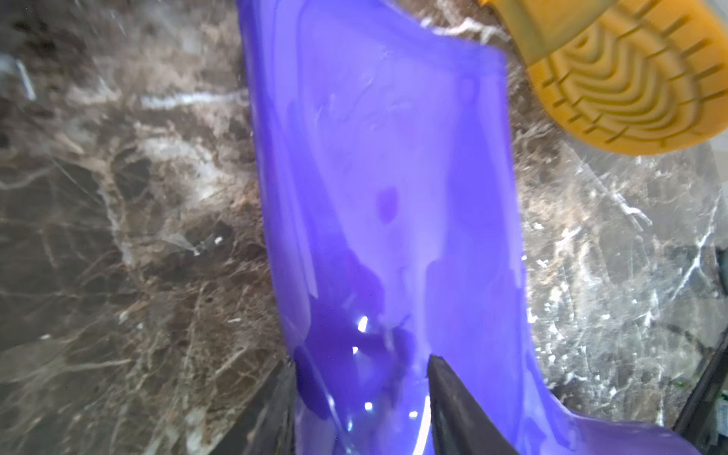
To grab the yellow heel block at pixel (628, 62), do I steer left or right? right
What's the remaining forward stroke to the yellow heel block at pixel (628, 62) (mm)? around 131 mm
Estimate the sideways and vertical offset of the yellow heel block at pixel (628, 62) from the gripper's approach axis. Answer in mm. right: 175 mm and up: 103 mm
